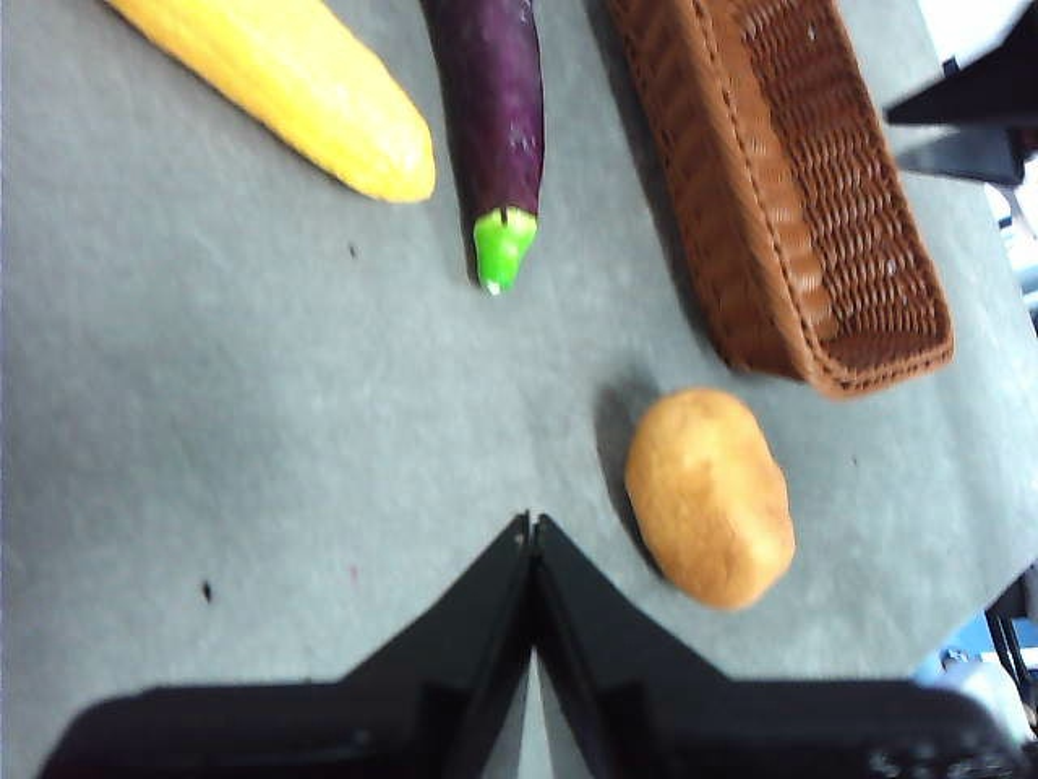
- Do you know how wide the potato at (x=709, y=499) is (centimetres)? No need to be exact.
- 6cm.
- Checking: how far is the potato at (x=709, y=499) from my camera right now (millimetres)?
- 277mm.
